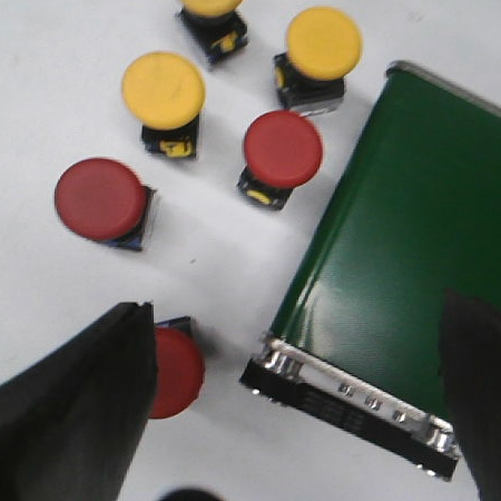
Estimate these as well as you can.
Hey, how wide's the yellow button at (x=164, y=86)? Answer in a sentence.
The yellow button at (x=164, y=86) has a width of 3.7 cm.

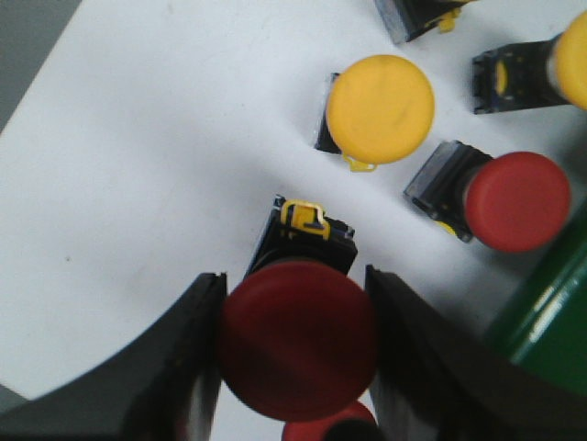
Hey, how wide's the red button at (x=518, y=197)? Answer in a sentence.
The red button at (x=518, y=197) has a width of 3.7 cm.

